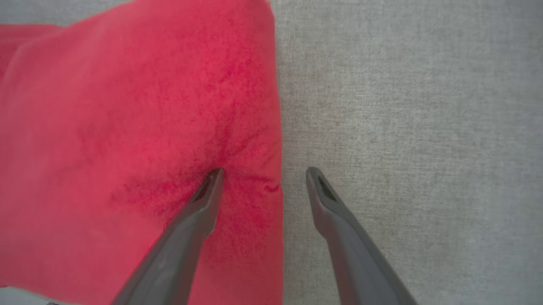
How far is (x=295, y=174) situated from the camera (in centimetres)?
11.5

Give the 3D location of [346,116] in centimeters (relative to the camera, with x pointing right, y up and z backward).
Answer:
(4.0, 2.8, -11.1)

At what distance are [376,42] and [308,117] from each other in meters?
0.05

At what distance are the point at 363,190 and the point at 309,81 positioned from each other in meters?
0.07

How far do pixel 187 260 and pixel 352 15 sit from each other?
0.464 feet

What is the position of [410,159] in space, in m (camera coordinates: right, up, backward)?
(0.072, 0.004, -0.107)

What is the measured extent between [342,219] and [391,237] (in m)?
0.05

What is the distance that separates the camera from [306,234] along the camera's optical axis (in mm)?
116

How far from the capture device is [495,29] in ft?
0.33

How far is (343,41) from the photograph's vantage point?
111 mm

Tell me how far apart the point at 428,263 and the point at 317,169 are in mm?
80

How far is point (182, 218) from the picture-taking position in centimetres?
7.8

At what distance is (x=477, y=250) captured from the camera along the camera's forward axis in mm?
104

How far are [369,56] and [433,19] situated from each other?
3.9cm

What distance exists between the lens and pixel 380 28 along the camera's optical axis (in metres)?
0.11

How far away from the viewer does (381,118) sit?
0.356 feet

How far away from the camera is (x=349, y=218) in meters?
0.08

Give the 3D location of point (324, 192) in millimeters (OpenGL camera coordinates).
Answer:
(23, -11, -92)
